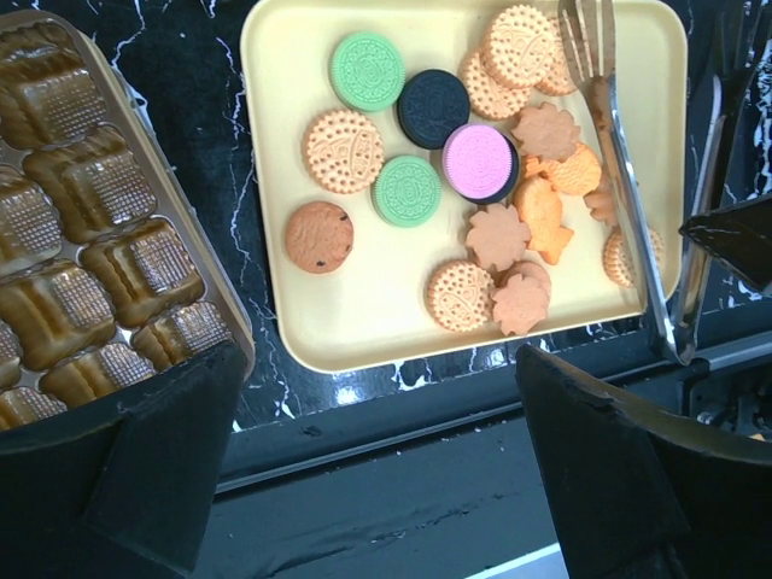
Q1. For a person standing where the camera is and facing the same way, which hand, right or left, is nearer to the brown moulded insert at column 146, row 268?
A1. left

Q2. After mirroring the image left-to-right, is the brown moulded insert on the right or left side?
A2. right

